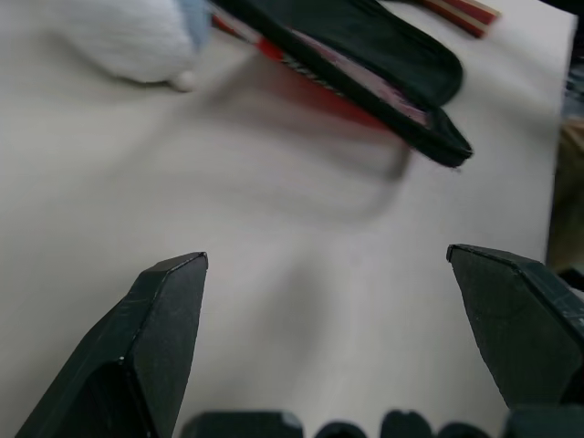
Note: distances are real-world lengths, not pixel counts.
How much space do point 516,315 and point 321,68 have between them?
114 millimetres

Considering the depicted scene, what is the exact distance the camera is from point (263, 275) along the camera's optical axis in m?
0.152

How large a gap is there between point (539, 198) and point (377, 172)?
11.2 cm

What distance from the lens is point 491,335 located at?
82 millimetres

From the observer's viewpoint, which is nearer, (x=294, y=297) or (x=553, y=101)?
(x=294, y=297)

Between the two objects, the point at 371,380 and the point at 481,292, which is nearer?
the point at 481,292

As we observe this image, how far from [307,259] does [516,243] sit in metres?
0.125

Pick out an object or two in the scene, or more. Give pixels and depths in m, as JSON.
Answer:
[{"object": "case", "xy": [365, 54], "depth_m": 0.268}]

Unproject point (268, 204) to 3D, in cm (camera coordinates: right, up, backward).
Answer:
(-1.2, 0.8, -17.4)

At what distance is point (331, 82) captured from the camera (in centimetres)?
14.7

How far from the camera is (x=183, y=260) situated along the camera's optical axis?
8.7 cm

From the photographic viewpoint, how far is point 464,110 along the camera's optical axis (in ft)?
0.882

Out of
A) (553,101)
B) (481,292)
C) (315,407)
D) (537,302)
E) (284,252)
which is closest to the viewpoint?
(537,302)

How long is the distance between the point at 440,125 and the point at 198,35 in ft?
0.464

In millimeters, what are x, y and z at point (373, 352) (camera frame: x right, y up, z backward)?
(32, -53, -143)

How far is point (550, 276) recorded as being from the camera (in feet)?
0.230

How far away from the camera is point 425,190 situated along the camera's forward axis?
20.6 centimetres

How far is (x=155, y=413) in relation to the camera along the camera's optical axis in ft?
0.209
